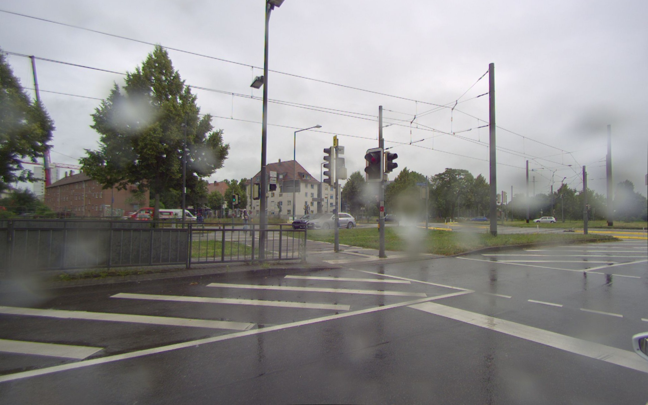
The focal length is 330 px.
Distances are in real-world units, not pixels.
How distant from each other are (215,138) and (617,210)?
93.6m

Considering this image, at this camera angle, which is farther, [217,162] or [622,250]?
[217,162]

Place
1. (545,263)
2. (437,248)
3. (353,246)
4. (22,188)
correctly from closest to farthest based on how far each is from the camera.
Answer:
(545,263) < (437,248) < (353,246) < (22,188)

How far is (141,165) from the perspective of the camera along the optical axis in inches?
1060

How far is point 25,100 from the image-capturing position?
24.4 metres

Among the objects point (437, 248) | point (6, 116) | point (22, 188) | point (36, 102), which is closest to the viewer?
point (437, 248)

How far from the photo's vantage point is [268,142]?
18207 millimetres

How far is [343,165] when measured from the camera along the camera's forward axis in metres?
12.6

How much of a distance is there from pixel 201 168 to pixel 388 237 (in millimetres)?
19554

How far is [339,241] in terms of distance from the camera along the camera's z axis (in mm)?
15096

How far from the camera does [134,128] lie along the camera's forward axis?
86.2 feet

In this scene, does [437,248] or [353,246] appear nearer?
[437,248]

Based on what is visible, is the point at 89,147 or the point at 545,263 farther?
the point at 89,147

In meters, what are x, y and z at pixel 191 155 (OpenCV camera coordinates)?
(-13.15, -4.64, 32.44)

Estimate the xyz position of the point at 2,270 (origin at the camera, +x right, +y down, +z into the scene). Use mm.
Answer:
(-5454, 1065, 5596)

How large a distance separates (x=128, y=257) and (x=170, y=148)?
906 inches

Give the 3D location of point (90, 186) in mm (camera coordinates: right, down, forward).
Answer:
(-54829, -4026, 77404)

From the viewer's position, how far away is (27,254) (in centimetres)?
574

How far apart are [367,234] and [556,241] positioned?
8.58m

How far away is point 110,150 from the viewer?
1070 inches

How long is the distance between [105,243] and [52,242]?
2.58 ft

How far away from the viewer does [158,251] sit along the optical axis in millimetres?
6830

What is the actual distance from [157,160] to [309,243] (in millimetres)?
20505
